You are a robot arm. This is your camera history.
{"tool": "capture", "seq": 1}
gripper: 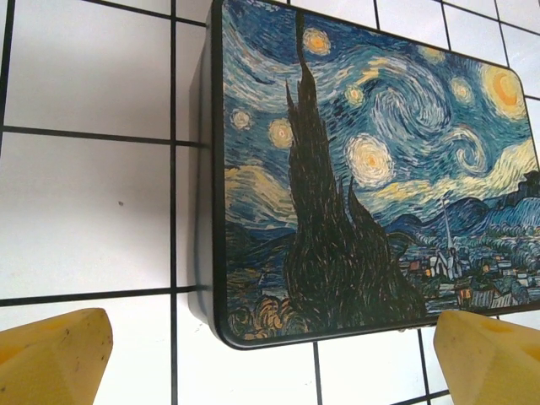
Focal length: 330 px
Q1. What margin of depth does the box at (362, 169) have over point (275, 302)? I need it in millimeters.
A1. ~32mm.

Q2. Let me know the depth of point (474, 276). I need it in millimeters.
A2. ~196mm.

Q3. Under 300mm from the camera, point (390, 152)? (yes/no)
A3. Yes.

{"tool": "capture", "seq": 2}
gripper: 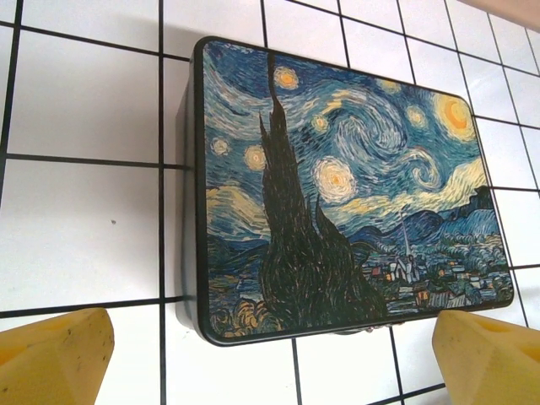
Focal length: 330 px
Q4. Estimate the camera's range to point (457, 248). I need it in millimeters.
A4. ~239mm.

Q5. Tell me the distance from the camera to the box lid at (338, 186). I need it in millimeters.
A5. ~210mm.

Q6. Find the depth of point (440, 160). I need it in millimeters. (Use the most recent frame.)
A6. ~256mm.

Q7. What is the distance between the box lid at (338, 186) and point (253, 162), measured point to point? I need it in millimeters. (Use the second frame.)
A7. ~57mm.

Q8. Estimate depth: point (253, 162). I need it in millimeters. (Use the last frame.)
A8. ~191mm.

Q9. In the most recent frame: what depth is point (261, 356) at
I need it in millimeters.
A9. ~250mm.

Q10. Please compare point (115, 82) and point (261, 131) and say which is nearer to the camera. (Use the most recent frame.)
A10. Point (261, 131).

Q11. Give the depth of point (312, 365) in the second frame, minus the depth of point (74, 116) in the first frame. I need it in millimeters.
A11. 52mm.

